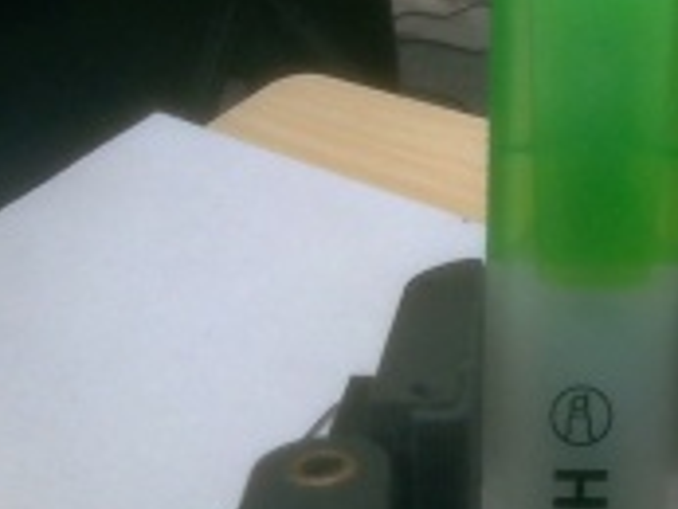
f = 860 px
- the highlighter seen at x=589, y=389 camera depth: 8 cm
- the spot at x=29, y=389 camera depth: 34 cm
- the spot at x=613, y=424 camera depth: 8 cm
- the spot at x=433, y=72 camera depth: 188 cm
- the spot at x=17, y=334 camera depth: 36 cm
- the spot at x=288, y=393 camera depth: 31 cm
